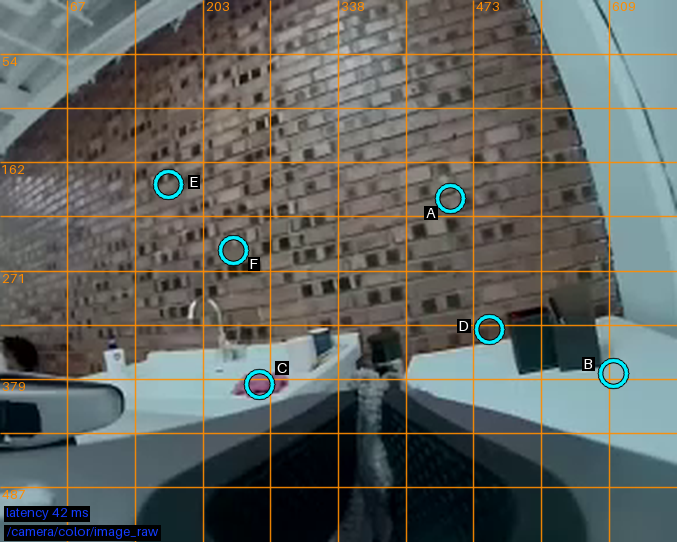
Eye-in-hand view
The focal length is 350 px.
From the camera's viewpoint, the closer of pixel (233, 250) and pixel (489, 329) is pixel (489, 329).
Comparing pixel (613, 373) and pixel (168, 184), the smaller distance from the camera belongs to pixel (613, 373).
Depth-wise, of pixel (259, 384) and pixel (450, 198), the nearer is pixel (259, 384).
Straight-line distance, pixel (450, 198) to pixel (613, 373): 0.68 m.
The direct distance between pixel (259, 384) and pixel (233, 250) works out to 0.68 m.
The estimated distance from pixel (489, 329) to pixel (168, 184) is 1.38 m.
